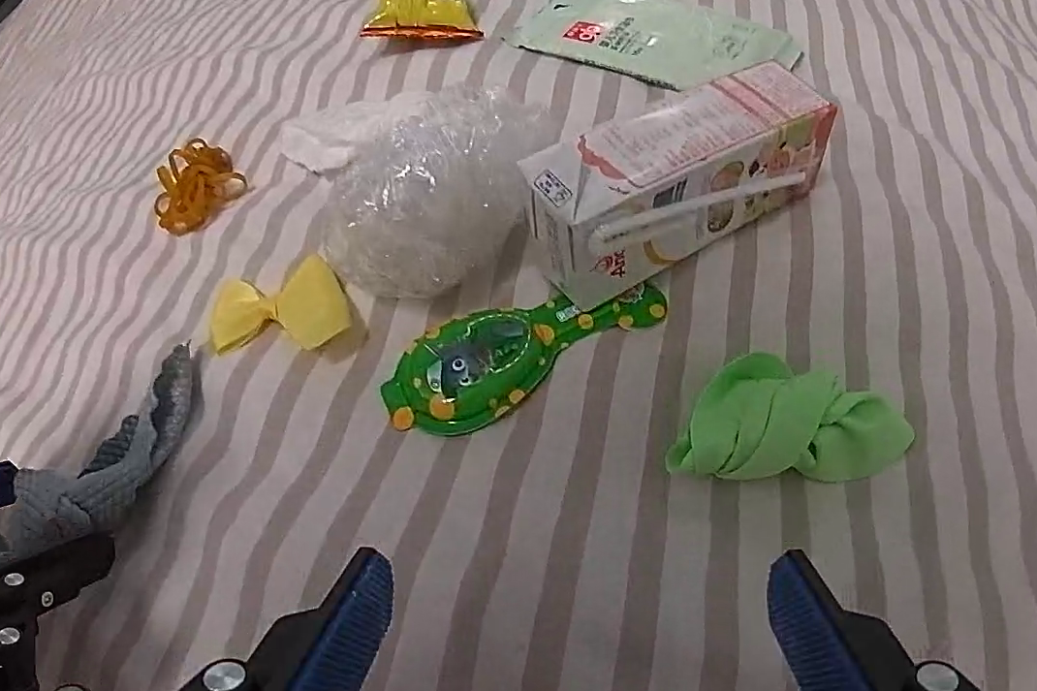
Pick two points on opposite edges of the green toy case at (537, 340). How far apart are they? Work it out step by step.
Physical size ≈ 10.7 cm
Endpoints: (387, 413), (656, 284)
Size in the image = √((656 - 387)² + (413 - 284)²) = 298 px
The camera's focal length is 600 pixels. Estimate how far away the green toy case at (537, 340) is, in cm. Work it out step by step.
Distance from the camera = focal length · physical size / size in the image = 600 · 10.7 / 298 = 21.5 cm
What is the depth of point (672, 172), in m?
0.175
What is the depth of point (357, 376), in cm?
20.6
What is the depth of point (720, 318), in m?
0.207
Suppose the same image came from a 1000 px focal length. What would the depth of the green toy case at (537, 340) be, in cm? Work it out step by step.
Distance from the camera = focal length · physical size / size in the image = 1000 · 10.7 / 298 = 35.9 cm
